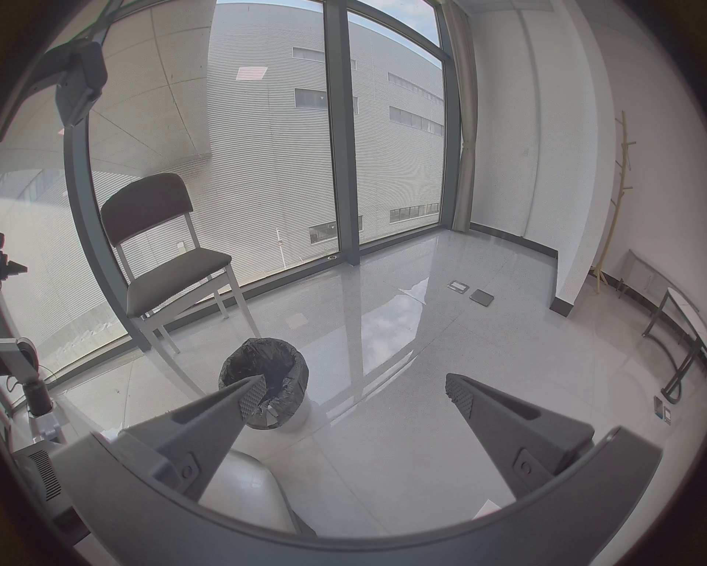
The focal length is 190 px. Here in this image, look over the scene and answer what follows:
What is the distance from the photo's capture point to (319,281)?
124.5 centimetres

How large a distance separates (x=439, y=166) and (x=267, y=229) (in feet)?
6.361

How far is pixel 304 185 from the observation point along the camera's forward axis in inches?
43.99

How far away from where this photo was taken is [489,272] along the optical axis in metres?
1.245

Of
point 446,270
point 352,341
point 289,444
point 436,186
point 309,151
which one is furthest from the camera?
point 436,186

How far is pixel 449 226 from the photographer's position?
6.953ft

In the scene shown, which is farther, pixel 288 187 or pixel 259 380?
pixel 288 187

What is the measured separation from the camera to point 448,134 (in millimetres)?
1642

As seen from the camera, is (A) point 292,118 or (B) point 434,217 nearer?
(A) point 292,118

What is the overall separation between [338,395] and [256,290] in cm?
81.5

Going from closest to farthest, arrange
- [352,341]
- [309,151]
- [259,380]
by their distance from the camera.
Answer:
[259,380] < [352,341] < [309,151]

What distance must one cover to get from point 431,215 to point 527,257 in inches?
44.51

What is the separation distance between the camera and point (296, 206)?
114.7 cm

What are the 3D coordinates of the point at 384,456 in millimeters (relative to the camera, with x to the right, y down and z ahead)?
(93, 502, 431)

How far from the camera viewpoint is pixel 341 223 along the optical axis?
1.322m

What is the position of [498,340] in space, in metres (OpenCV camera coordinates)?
(0.678, 0.263, 0.730)

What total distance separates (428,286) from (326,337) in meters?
0.703

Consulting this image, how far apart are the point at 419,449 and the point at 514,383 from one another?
0.456 m

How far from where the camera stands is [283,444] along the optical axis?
0.460 metres

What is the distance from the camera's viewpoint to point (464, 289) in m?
1.085

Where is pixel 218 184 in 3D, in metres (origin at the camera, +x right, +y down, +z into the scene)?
(-0.718, -0.533, 0.819)

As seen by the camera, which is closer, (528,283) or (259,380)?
(259,380)

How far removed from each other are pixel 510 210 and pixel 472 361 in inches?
79.11
